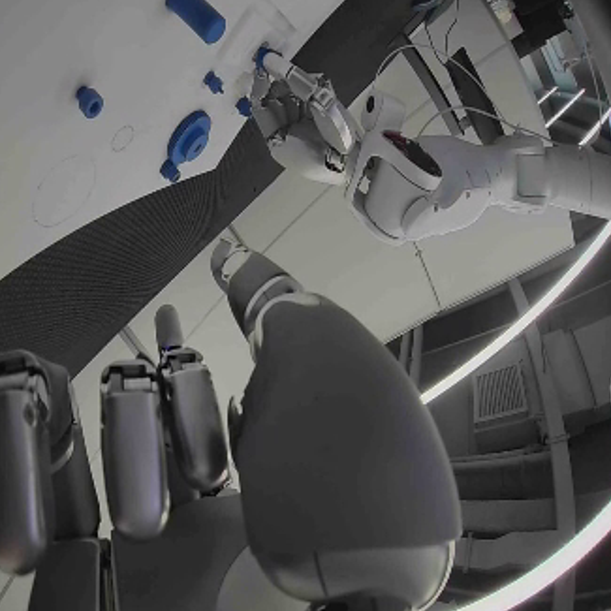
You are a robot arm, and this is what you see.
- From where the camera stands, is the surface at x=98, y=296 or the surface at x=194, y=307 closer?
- The surface at x=98, y=296
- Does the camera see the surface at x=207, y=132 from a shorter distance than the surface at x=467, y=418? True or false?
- True
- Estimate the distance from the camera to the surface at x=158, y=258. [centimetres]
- About 56.4 centimeters
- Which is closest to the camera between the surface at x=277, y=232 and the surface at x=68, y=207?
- The surface at x=68, y=207
